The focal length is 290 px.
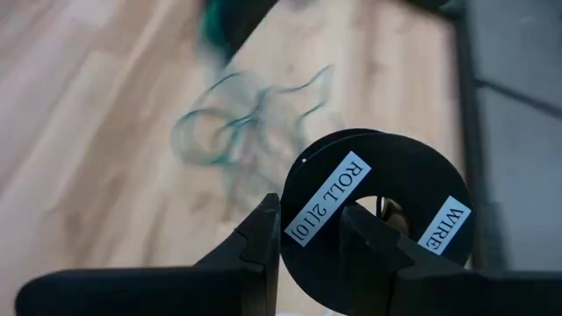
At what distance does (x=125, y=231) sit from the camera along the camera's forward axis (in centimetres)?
30.7

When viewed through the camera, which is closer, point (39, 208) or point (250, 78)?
point (39, 208)

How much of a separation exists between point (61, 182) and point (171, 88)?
169mm

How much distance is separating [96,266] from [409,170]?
31.9cm

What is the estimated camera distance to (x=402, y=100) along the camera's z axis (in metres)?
0.493

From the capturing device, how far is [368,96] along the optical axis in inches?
18.68

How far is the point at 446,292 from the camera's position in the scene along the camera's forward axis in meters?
0.044

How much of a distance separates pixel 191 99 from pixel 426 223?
1.134 ft

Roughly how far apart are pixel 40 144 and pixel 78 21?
0.181 m

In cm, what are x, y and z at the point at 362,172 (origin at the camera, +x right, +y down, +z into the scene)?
(2.9, 0.5, 10.5)

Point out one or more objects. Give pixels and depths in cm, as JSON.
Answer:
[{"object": "black spool", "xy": [411, 172], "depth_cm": 10.5}]

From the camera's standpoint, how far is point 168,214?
32.5cm

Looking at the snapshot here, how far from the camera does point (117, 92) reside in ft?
1.177

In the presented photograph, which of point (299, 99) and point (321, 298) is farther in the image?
point (299, 99)

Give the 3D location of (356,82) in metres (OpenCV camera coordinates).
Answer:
(0.123, -0.128, 0.477)

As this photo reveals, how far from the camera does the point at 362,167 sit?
10.5 cm

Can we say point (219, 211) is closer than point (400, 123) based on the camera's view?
Yes

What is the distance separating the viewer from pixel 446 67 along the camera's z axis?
1.838ft
